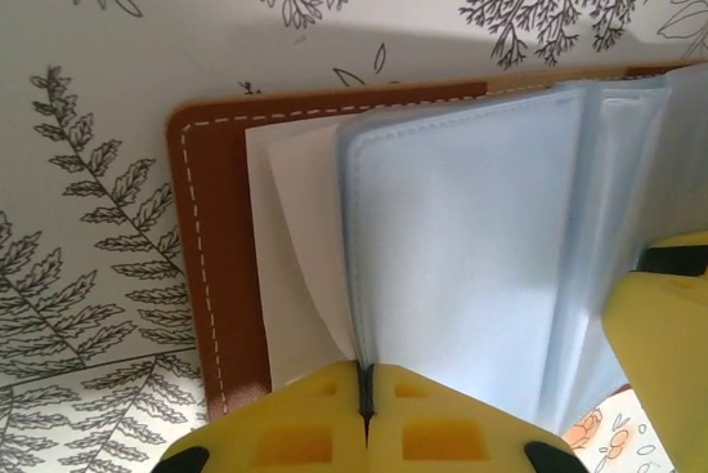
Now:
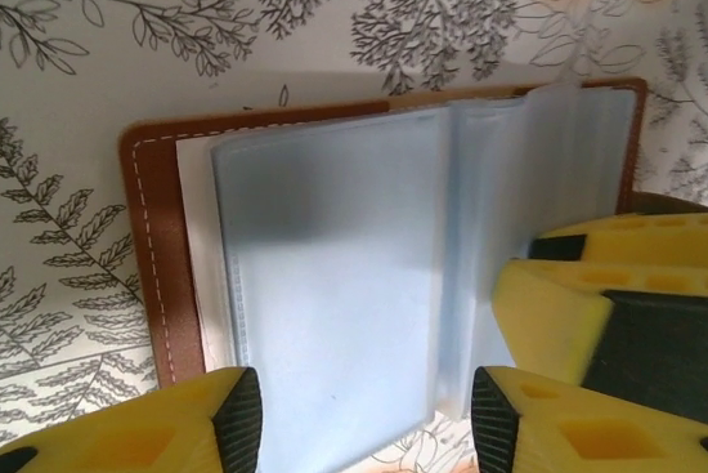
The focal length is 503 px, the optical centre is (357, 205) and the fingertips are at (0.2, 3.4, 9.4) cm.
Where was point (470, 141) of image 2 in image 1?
[602, 129]
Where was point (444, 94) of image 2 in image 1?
[564, 68]
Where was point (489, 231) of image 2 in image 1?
[610, 237]
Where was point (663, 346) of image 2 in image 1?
out of view
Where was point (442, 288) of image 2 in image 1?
[555, 301]
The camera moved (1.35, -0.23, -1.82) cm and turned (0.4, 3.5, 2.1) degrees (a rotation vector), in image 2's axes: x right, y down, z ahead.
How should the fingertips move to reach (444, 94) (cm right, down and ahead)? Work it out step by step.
In image 1: (564, 68)
Lens distortion: small
Corrected for the turn = (564, 68) rotated by (-0.4, -3.5, -2.1) degrees = (524, 68)
Shift in x = 524 - 444 = 80 px
Pixels from centre = 524 - 357 = 167 px
Depth = (focal length * move right - pixels from centre * move ahead) / shift = (503 * 1.35 - 167 * (-1.82)) / 80 = (679.05 - (-303.94)) / 80 = 982.99 / 80 = 12.3 cm
Right of the camera = (x - centre x) * depth / focal length = (444 - 357) * 12.3 / 503 = 2.1 cm
Down from the camera = (y - centre y) * depth / focal length = (94 - 205) * 12.3 / 503 = -2.7 cm
Offset = (right, down, depth) - fingertips = (2.1, -2.7, 12.3) - (0.2, 3.4, 9.4) = (1.9, -6.1, 2.9) cm
Between the fingers? no
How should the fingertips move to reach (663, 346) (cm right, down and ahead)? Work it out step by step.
In image 1: out of view, so can't triangulate
Depth by eye ≈ 9.5 cm
Right of the camera = (x - centre x) * depth / focal length = (663 - 357) * 9.5 / 503 = 5.8 cm
Down from the camera = (y - centre y) * depth / focal length = (346 - 205) * 9.5 / 503 = 2.7 cm
Offset = (right, down, depth) - fingertips = (5.8, 2.7, 9.5) - (0.2, 3.4, 9.4) = (5.6, -0.7, 0.1) cm
Between the fingers? no
